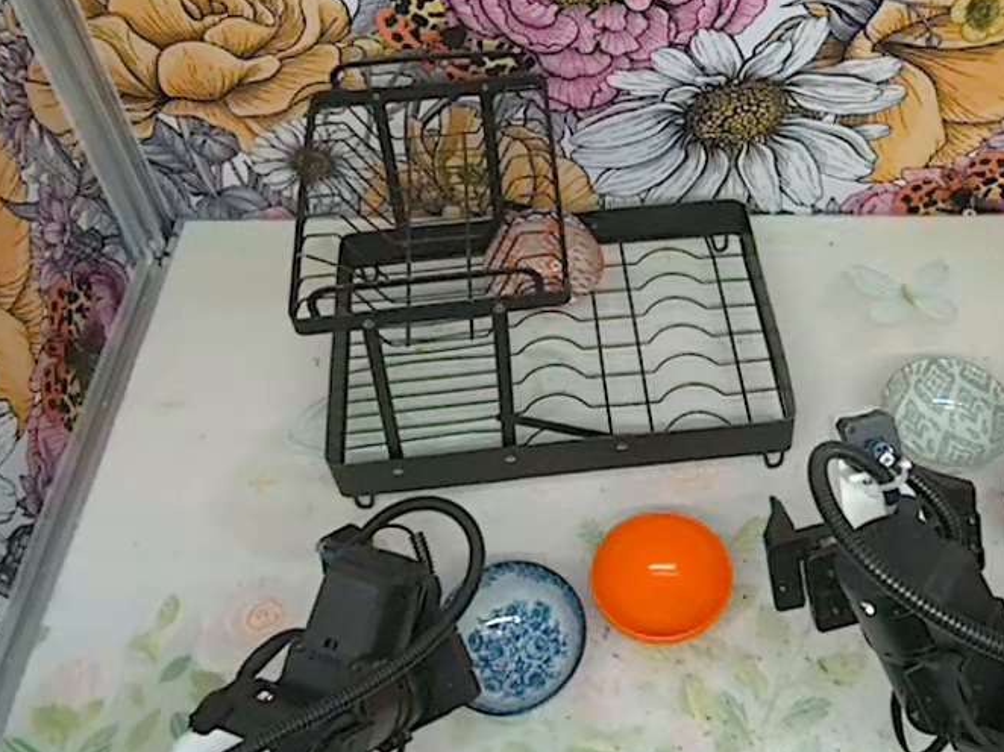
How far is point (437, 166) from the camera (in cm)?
121.9
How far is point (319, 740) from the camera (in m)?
0.61
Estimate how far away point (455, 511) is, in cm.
75.8
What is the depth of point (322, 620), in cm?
67.7
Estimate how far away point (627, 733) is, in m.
0.89
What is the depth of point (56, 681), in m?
0.92
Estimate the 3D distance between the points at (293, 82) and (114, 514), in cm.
44.3
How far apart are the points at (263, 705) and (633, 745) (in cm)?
33.8
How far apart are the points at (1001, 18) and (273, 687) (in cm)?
85.3
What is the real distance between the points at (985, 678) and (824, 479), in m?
0.15
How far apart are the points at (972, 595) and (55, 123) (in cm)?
95.0
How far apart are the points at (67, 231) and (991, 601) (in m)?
0.93
